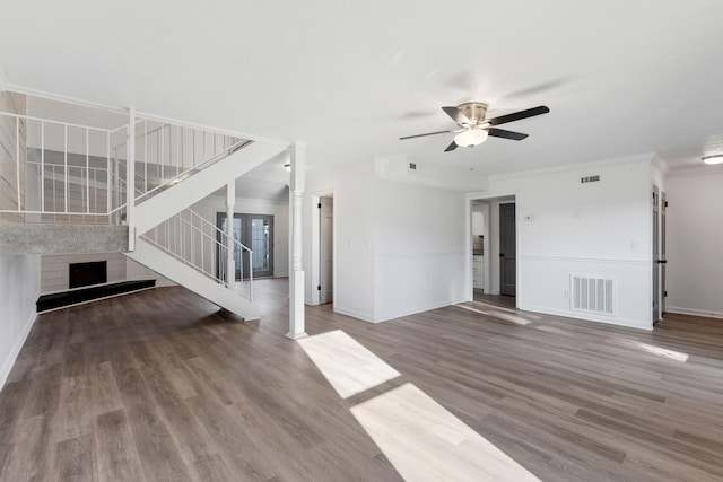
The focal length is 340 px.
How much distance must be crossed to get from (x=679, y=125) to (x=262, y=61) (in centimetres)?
423

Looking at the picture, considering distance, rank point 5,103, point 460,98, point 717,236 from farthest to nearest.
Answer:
point 717,236, point 5,103, point 460,98

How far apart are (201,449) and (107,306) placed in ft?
18.3

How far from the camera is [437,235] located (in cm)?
621

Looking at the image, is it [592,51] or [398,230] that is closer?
[592,51]

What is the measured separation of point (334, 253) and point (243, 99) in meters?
3.26

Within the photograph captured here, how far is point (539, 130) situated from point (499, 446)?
316cm

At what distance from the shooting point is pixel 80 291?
21.6 feet

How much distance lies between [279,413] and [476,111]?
9.62 ft

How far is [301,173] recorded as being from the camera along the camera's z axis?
435cm

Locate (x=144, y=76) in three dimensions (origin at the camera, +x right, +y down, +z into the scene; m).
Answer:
(-1.63, -1.24, 2.53)

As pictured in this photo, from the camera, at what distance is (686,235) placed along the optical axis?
568 centimetres

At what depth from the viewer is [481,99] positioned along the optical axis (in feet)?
9.43

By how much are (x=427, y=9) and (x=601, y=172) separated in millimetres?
4736

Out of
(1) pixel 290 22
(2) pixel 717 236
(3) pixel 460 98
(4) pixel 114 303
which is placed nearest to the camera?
(1) pixel 290 22

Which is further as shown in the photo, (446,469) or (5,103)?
(5,103)

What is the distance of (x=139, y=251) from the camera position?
13.8 ft

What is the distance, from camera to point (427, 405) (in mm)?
2609

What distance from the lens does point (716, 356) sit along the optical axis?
12.1 feet

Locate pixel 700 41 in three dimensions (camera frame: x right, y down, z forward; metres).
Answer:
(2.04, -1.20, 2.03)

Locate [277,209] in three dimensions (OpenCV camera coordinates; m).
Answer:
(-2.73, -1.03, 10.95)

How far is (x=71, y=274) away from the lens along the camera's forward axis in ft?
23.0

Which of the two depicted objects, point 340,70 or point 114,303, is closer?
point 340,70
